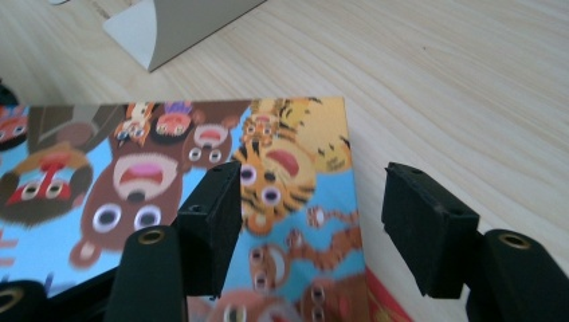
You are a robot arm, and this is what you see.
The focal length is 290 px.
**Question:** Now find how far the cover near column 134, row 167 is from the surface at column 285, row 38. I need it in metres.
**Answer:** 0.153 m.

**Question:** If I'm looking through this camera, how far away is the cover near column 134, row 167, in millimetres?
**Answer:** 138 mm.

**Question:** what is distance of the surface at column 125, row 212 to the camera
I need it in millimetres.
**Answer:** 127 mm.

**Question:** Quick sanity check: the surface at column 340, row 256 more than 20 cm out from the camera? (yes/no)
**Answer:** No.

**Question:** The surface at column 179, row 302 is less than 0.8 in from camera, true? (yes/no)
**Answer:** No.

